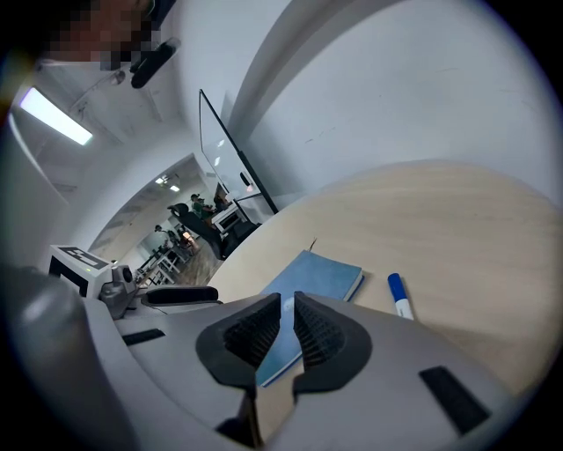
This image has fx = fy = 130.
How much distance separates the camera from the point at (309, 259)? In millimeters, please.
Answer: The point at (309, 259) sits about 278 millimeters away.
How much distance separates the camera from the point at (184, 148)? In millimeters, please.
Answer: The point at (184, 148) sits about 2183 millimeters away.
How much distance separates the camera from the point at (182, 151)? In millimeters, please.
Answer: The point at (182, 151) sits about 2178 millimeters away.
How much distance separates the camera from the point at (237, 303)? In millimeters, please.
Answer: The point at (237, 303) sits about 80 millimeters away.
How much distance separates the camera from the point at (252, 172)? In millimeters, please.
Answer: The point at (252, 172) sits about 907 millimeters away.
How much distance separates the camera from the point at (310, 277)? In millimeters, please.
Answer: The point at (310, 277) sits about 233 millimeters away.
